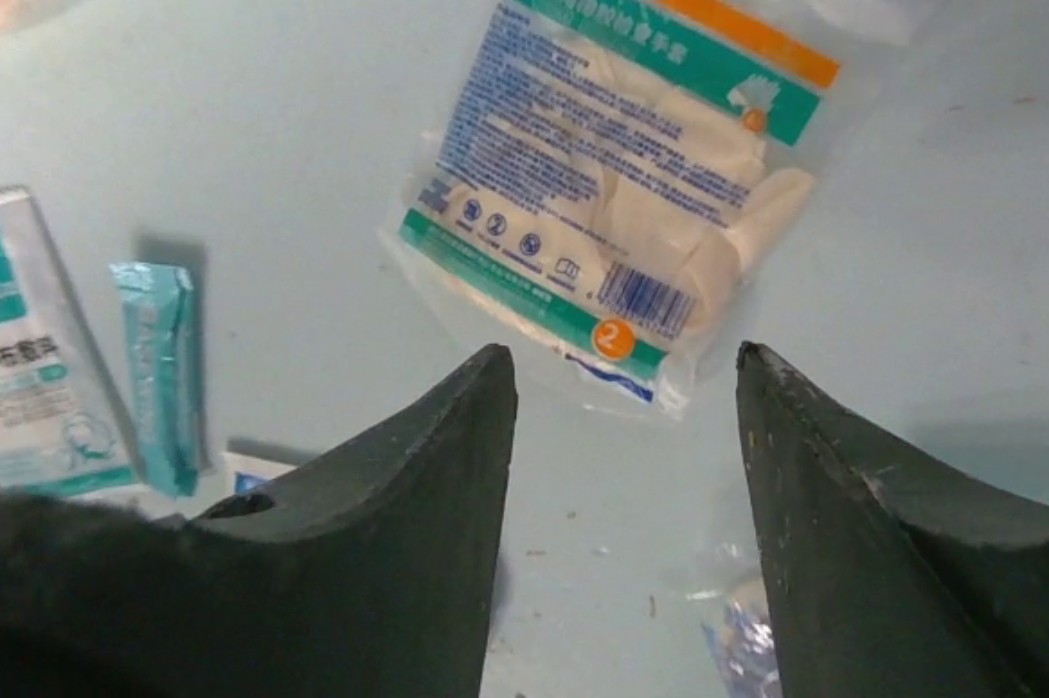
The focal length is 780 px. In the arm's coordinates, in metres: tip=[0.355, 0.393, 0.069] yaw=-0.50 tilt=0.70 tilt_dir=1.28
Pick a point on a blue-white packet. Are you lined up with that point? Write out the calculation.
Blue-white packet: pixel (157, 292)
Where the gripper would land if lowered vertically: (661, 295)
Offset right in the image: about -0.147 m
Offset up in the image: about -0.005 m
Image right, in the arm's axes = (cos(yaw), sin(yaw)) = (cos(-0.50), sin(-0.50)) = (0.878, -0.479)
Image up, in the arm's axes = (-sin(yaw), cos(yaw)) = (0.479, 0.878)
Move = offset right * image right + offset up * image up = -0.147 * (0.878, -0.479) + (-0.005) * (0.479, 0.878) = (-0.131, 0.066) m
Goal = tip + move = (0.355, 0.393) + (-0.131, 0.066) = (0.224, 0.459) m
Distance to move = sqrt((-0.131)^2 + 0.066^2) = 0.147 m
Lined up (within 0.02 m)? 0.147 >= 0.02, so no
